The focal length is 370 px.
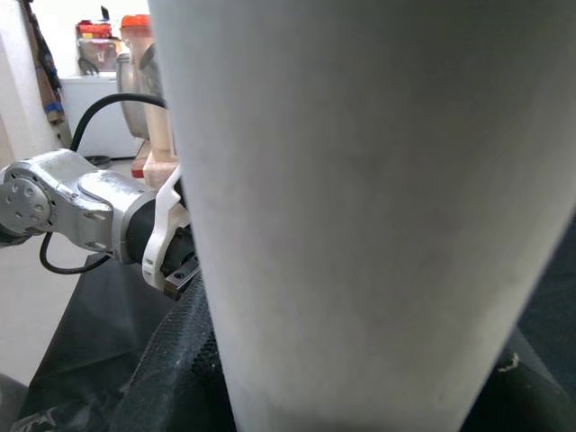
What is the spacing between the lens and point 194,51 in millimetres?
43

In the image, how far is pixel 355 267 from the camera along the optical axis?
0.162 ft

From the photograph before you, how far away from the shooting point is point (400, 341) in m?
0.054

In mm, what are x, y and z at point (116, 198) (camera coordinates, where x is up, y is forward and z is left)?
(13, 260, 119)

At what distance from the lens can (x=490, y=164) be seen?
42 mm

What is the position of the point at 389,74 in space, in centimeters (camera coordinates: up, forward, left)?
(1.5, 3.8, -1.1)

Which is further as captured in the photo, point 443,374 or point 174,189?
point 174,189

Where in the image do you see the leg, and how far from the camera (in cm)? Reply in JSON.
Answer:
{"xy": [360, 198], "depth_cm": 4.5}

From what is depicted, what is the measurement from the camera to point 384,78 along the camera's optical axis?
3.8 cm

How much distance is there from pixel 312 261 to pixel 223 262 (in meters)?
0.014

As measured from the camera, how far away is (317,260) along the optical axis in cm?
5.0

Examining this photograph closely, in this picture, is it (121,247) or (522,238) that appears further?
(121,247)

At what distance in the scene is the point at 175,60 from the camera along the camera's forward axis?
0.045 metres

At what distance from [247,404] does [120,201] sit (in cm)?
22.8

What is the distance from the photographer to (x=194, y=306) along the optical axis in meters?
0.068

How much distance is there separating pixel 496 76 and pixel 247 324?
47 mm

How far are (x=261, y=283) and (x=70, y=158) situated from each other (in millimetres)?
298

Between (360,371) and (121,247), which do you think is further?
(121,247)
